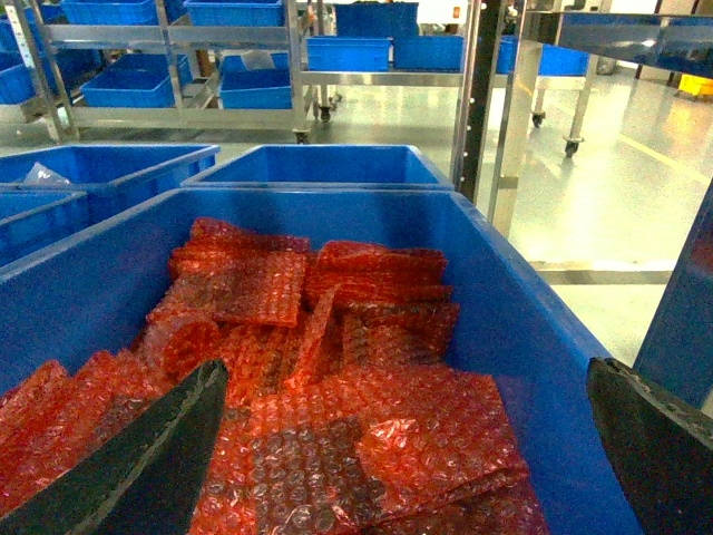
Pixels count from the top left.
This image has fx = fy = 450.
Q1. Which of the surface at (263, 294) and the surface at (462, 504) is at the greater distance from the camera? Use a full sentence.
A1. Of the surface at (263, 294) and the surface at (462, 504), the one farther from the camera is the surface at (263, 294).

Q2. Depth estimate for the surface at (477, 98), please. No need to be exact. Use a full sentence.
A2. The photo places the surface at (477, 98) at a depth of 758 millimetres.

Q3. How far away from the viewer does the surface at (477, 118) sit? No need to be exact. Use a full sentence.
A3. The depth at the surface at (477, 118) is 775 millimetres.

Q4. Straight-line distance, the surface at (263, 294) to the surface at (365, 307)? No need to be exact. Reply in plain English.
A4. Straight-line distance, the surface at (263, 294) to the surface at (365, 307): 101 millimetres.

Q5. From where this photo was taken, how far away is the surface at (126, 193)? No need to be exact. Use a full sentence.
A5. The photo places the surface at (126, 193) at a depth of 605 millimetres.

